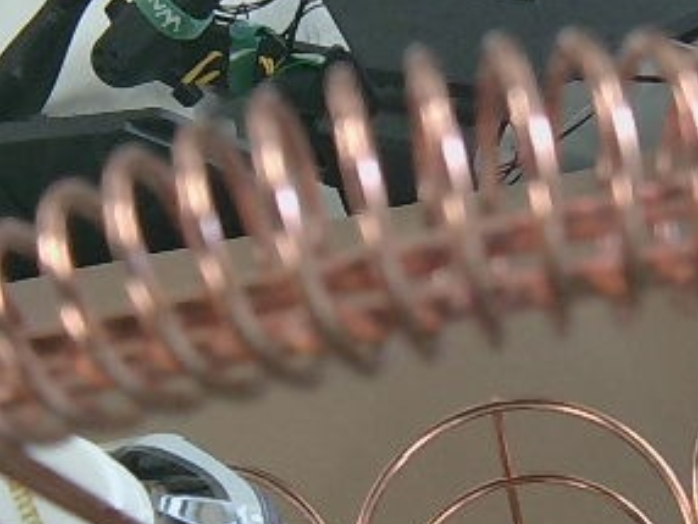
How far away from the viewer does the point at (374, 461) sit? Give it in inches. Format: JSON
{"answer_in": 16.4}
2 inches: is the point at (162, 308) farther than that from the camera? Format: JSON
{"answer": true}
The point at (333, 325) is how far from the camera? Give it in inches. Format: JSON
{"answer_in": 3.1}
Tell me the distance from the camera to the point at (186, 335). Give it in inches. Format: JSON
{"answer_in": 3.1}
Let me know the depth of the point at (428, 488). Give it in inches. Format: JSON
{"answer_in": 16.0}
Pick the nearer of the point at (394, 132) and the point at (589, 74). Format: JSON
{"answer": "point at (589, 74)"}
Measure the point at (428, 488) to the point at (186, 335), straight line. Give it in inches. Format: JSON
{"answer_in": 13.4}
